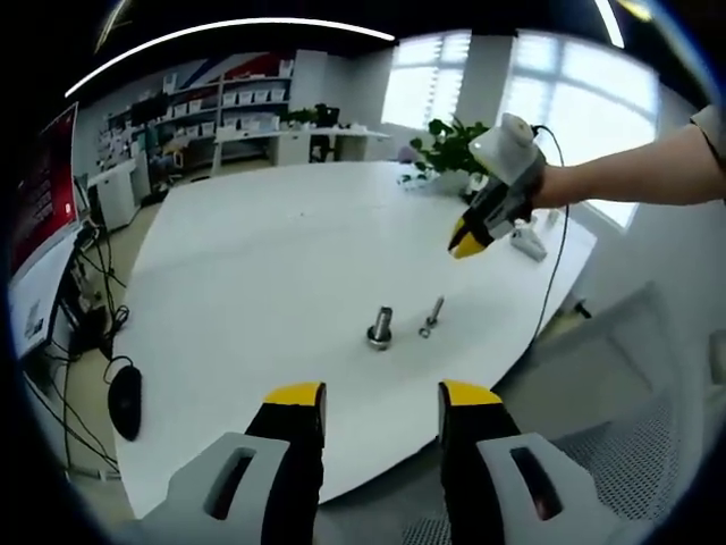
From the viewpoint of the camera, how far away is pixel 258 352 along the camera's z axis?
29.1cm

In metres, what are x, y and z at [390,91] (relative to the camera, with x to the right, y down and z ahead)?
(0.232, -3.411, 3.480)

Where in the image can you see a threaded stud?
[380,328]

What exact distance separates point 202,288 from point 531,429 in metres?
0.584

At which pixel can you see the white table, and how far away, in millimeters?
(261, 261), 442 millimeters

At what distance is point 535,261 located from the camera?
25.15 inches

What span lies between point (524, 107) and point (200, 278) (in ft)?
9.684

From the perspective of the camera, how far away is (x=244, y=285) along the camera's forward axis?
0.382 metres

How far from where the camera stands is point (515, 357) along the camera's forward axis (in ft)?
1.133

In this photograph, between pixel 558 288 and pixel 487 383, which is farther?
pixel 558 288

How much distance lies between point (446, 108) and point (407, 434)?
12.254 ft

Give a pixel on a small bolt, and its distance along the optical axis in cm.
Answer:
(431, 317), 37.2 cm

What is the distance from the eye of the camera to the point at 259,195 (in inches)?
27.55

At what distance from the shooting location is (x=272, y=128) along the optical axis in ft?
8.519

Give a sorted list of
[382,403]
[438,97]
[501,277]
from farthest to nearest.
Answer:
[438,97] > [501,277] > [382,403]

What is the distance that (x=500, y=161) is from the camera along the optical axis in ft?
0.684

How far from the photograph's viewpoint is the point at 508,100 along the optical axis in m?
1.832

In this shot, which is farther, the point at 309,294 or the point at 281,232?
the point at 281,232

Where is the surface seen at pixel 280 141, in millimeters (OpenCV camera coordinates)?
(-1203, -1671, 2465)

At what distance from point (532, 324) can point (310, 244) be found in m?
0.504
